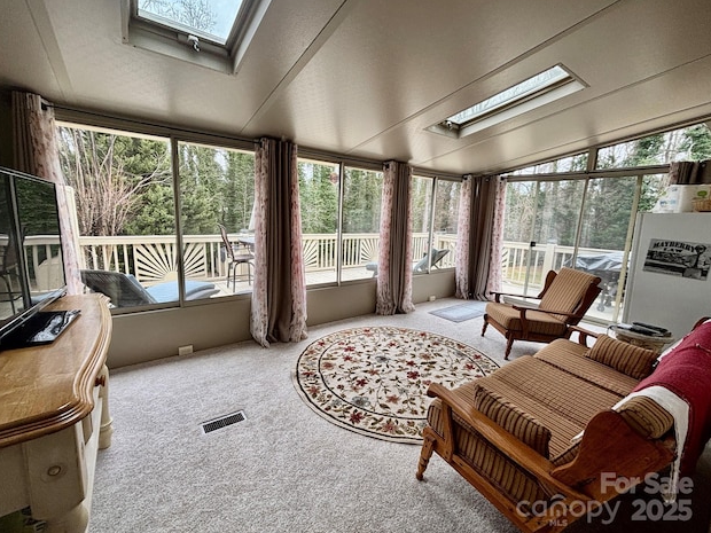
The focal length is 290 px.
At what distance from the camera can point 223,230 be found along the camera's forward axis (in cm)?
351

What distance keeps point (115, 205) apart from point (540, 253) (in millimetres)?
6045

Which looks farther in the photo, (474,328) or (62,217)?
(474,328)

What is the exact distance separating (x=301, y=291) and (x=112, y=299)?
5.57ft

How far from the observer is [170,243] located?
388cm

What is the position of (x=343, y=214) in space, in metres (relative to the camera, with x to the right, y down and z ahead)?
(-0.16, -0.70, 3.91)

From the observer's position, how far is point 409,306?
437cm

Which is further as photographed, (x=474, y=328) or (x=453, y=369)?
(x=474, y=328)

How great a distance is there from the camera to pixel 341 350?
304 centimetres

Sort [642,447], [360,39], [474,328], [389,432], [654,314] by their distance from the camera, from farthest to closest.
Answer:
[474,328] > [654,314] > [389,432] > [360,39] > [642,447]

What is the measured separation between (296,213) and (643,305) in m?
3.43

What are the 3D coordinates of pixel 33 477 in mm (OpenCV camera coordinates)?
(-780, 511, 698)

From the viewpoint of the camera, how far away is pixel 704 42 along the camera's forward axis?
1660 millimetres

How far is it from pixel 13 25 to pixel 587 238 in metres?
5.64

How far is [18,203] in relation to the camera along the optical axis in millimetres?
1127

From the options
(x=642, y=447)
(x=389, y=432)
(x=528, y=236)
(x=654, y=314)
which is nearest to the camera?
(x=642, y=447)

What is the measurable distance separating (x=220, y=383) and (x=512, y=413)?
2142mm

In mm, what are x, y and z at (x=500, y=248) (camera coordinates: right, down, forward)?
(2460, -316, 4967)

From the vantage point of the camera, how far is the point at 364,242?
5027 mm

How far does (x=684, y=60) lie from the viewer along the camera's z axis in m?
1.83

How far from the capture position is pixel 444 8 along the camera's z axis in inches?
52.6

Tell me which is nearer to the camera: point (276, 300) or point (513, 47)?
point (513, 47)

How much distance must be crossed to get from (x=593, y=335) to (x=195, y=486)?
2.89 m
